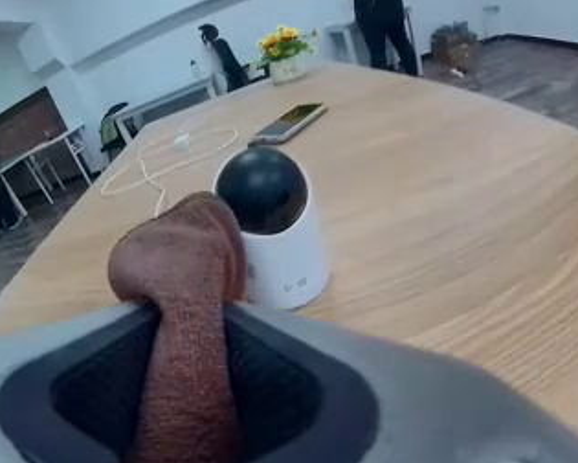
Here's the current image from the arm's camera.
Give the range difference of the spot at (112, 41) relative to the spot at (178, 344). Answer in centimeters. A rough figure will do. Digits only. 198
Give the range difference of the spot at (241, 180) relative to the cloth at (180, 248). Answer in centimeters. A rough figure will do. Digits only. 8
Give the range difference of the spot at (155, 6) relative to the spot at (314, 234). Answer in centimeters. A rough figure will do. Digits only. 178
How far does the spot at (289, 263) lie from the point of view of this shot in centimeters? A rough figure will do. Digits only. 19
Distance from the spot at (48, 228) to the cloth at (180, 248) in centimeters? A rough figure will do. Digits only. 306
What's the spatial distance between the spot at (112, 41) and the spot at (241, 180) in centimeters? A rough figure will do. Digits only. 324
